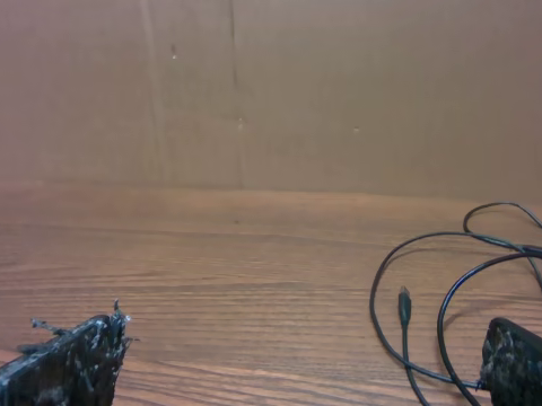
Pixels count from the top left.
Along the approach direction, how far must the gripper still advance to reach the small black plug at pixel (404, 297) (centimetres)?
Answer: 23.2 centimeters
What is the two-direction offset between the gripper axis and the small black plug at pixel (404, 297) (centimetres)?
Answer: right by 9.9 centimeters; down by 17.6 centimeters
